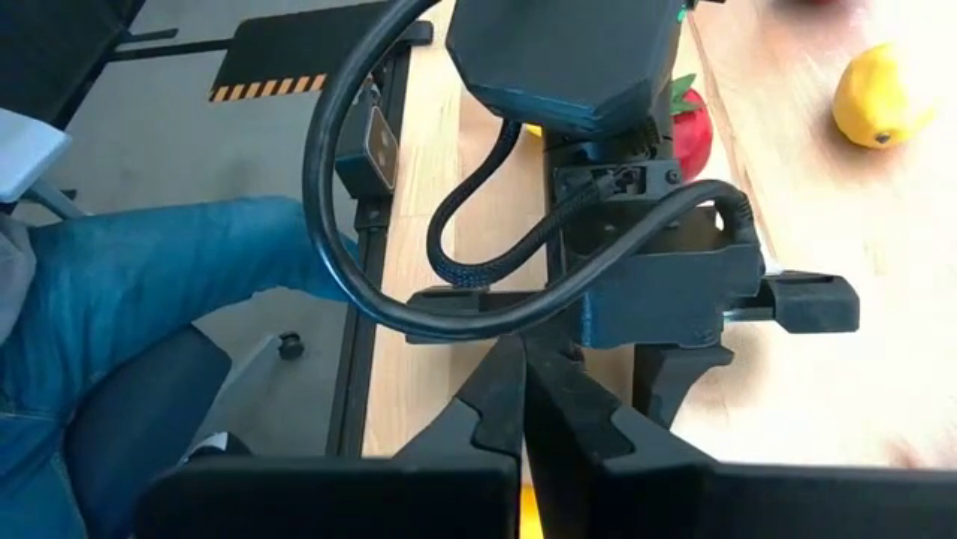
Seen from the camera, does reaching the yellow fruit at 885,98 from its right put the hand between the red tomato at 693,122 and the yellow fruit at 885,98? no
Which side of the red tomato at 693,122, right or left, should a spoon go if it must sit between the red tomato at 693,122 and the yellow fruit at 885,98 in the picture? right
